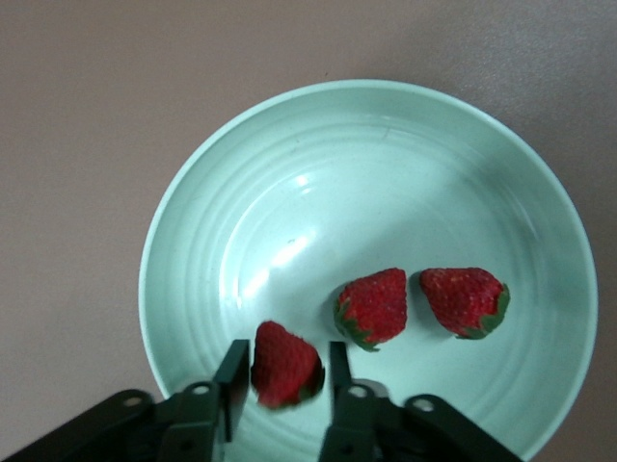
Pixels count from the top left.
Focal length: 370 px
Which is closer to the camera if you compare the spot at (552, 57) and the spot at (200, 434)? Answer in a sentence.
The spot at (200, 434) is nearer.
the depth at the pale green plate at (194, 242)? Answer in a sentence.
It's roughly 18.3 centimeters from the lens.
Compute the depth of the spot at (93, 69) in camera coordinates. Tell me briefly.
Estimated at 19.0 centimeters.
Give me the depth of the spot at (520, 240). Tell me briefly.
Roughly 16.6 centimeters from the viewpoint.
At what distance from the camera does the spot at (538, 251) appear? Tell me briefly.
About 16.3 centimeters from the camera.
Estimate the camera's range to the spot at (384, 61). Answer in a sentence.
It's roughly 17.5 centimeters from the lens.
Distance of the spot at (93, 69) relative to the pale green plate at (194, 242)? Tell me briefly.
About 10.4 centimeters.
